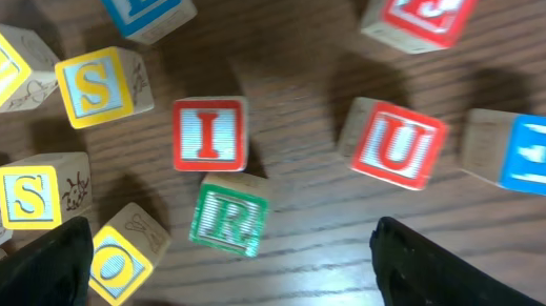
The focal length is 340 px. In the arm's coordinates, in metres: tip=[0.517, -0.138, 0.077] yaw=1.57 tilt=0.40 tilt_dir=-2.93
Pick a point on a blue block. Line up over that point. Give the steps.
Blue block: at (533, 160)
Going straight down, the gripper lands at: (236, 189)
Error right in the picture: about 0.116 m
Error up in the picture: about 0.016 m
Picture right, in the arm's axes = (cos(yaw), sin(yaw)) = (cos(1.57), sin(1.57)) = (0.001, 1.000)
Picture up, in the arm's axes = (-sin(yaw), cos(yaw)) = (-1.000, 0.001)
Move = error right * picture right + error up * picture up = 0.116 * (0.001, 1.000) + 0.016 * (-1.000, 0.001) = (-0.016, 0.116) m
Target = tip + move = (0.517, -0.138) + (-0.016, 0.116) = (0.501, -0.022) m
Length of the move = sqrt((-0.016)^2 + 0.116^2) = 0.117 m
Already lined up (within 0.02 m)? 0.117 >= 0.02, so no
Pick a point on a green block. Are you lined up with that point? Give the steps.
Green block: at (229, 217)
Going straight down, the gripper lands at: (236, 189)
Error right in the picture: about -0.003 m
Error up in the picture: about -0.012 m
Picture right, in the arm's axes = (cos(yaw), sin(yaw)) = (cos(1.57), sin(1.57)) = (0.001, 1.000)
Picture up, in the arm's axes = (-sin(yaw), cos(yaw)) = (-1.000, 0.001)
Move = error right * picture right + error up * picture up = -0.003 * (0.001, 1.000) + (-0.012) * (-1.000, 0.001) = (0.012, -0.003) m
Target = tip + move = (0.517, -0.138) + (0.012, -0.003) = (0.529, -0.141) m
Length of the move = sqrt(0.012^2 + (-0.003)^2) = 0.012 m
Lined up (within 0.02 m)? 0.012 < 0.02, so yes
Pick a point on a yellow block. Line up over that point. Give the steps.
Yellow block: at (92, 76)
Going straight down, the gripper lands at: (236, 189)
Error right in the picture: about -0.062 m
Error up in the picture: about 0.048 m
Picture right, in the arm's axes = (cos(yaw), sin(yaw)) = (cos(1.57), sin(1.57)) = (0.001, 1.000)
Picture up, in the arm's axes = (-sin(yaw), cos(yaw)) = (-1.000, 0.001)
Move = error right * picture right + error up * picture up = -0.062 * (0.001, 1.000) + 0.048 * (-1.000, 0.001) = (-0.048, -0.062) m
Target = tip + move = (0.517, -0.138) + (-0.048, -0.062) = (0.469, -0.200) m
Length of the move = sqrt((-0.048)^2 + (-0.062)^2) = 0.078 m
Already lined up (within 0.02 m)? 0.078 >= 0.02, so no
